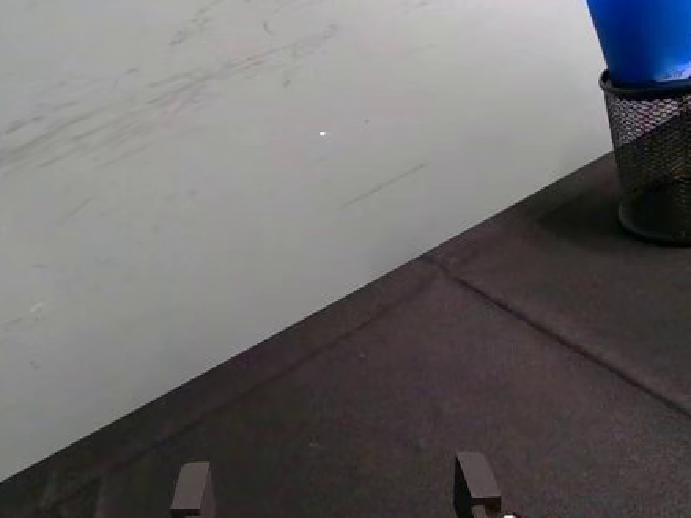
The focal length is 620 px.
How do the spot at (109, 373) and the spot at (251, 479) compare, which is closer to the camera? The spot at (251, 479), by the look of it.
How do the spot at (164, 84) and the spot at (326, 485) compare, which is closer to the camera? The spot at (326, 485), by the look of it.
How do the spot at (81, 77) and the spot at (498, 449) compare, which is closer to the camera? The spot at (498, 449), by the look of it.
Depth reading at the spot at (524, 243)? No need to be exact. About 439 mm from the camera.
